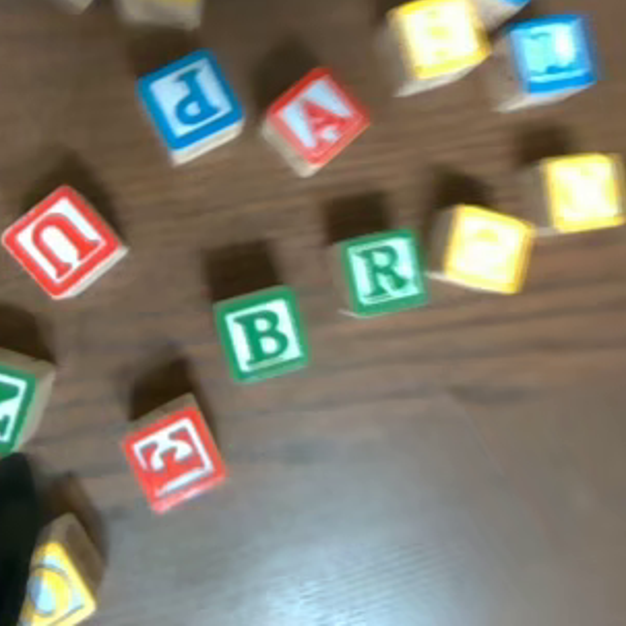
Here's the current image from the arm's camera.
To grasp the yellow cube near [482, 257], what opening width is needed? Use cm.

3.8 centimetres

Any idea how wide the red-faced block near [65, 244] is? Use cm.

3.1 centimetres

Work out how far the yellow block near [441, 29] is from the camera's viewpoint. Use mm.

266 millimetres

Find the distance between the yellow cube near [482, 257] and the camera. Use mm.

266 millimetres

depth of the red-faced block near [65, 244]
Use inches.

9.3 inches

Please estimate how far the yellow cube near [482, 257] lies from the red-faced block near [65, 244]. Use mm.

157 millimetres

